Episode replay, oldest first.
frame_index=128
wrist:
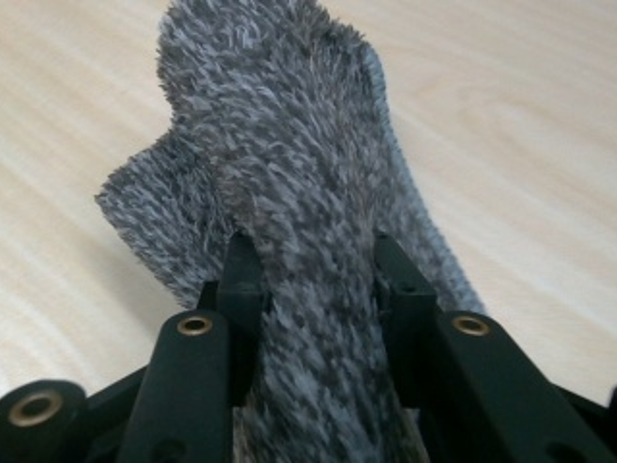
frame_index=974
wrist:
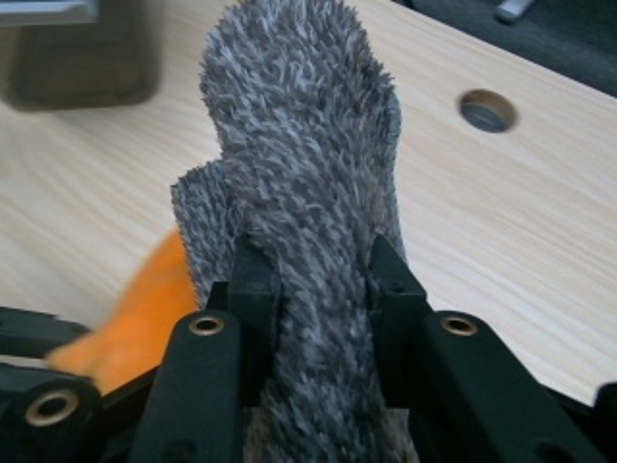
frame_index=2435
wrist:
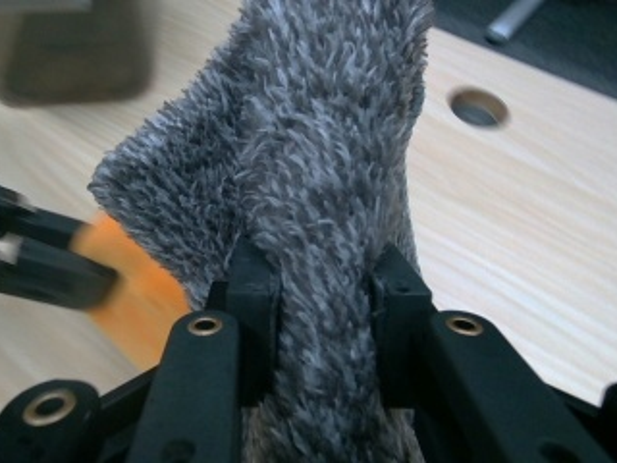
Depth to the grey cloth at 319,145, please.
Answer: 8.2 cm
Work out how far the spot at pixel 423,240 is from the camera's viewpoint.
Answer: 28.3 cm
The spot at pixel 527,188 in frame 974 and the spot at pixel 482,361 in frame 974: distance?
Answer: 29.9 cm
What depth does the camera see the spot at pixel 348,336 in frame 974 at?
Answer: 7.7 cm
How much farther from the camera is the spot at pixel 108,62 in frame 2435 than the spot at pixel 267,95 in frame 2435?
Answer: 20.3 cm
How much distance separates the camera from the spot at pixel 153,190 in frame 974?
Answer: 28.5 cm
